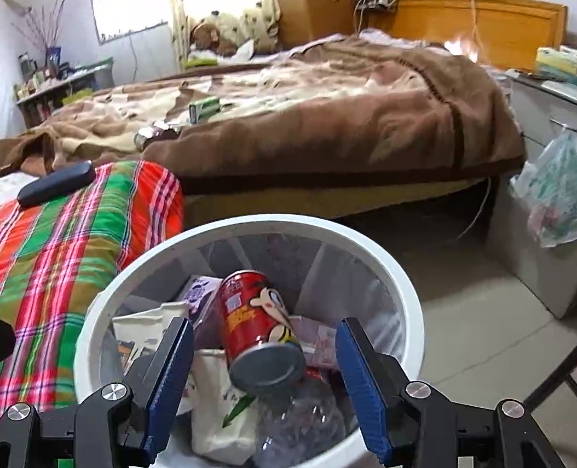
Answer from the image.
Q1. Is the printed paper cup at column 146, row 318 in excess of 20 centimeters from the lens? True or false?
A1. True.

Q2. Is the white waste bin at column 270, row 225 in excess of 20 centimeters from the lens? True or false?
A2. True.

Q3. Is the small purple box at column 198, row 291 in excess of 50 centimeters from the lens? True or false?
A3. False.

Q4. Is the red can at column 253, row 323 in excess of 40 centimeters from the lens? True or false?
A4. False.

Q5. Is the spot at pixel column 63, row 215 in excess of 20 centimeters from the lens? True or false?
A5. True.

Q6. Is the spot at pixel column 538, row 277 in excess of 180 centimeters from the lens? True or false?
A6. False.

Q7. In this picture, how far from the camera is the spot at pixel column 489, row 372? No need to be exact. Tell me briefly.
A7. It's 63 centimeters away.

